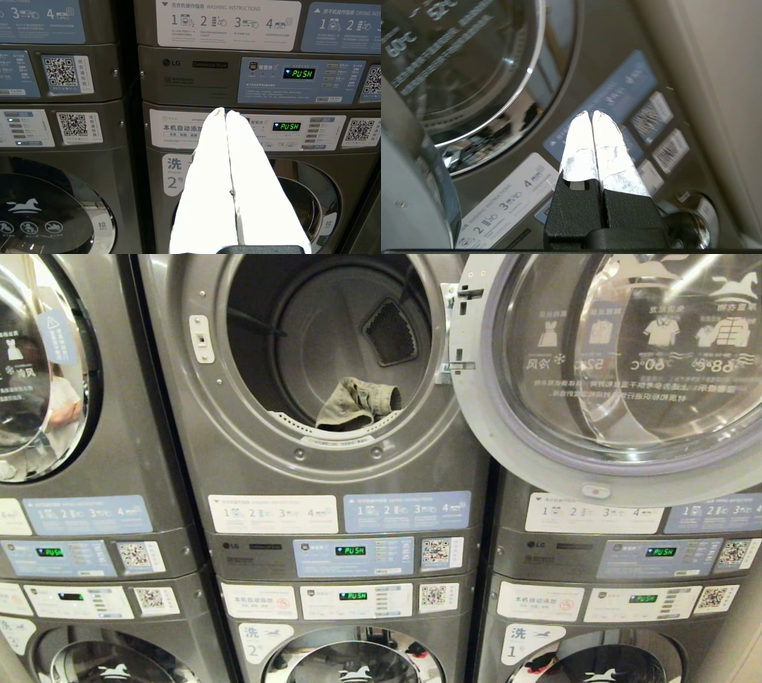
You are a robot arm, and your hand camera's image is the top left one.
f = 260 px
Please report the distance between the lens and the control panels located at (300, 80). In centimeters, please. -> around 57.2 centimetres
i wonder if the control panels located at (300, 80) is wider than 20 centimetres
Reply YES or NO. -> NO
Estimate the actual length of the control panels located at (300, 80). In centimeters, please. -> around 28.1 centimetres
